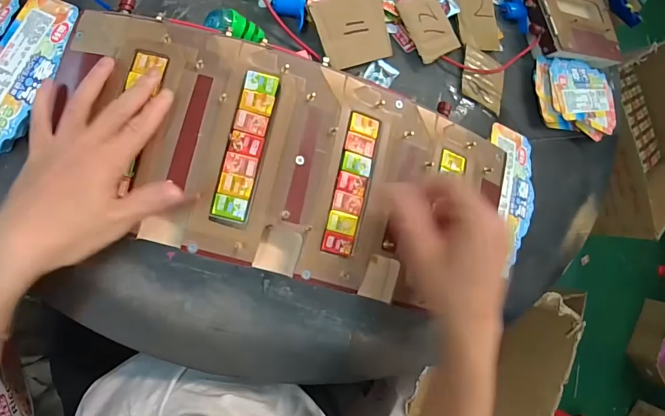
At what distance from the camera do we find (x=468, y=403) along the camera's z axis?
1.043 ft

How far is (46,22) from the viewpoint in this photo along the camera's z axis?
29.7cm

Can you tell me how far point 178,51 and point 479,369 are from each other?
1.146 ft

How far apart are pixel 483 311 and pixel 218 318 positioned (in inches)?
9.27

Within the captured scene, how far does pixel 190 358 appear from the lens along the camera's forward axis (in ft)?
1.211

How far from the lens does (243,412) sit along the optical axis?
385 mm

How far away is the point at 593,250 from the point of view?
1755 millimetres

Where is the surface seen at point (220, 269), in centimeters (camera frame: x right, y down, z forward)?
(-10.2, 5.5, 37.6)

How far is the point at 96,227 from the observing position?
23.7 cm

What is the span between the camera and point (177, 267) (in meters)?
0.362

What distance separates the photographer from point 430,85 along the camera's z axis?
0.457 m

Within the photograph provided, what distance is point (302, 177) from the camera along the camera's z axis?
344 mm

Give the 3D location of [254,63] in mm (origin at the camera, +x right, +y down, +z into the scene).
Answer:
(-58, -121, 332)

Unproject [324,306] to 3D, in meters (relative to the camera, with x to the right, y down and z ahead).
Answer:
(-0.007, 0.097, 0.410)
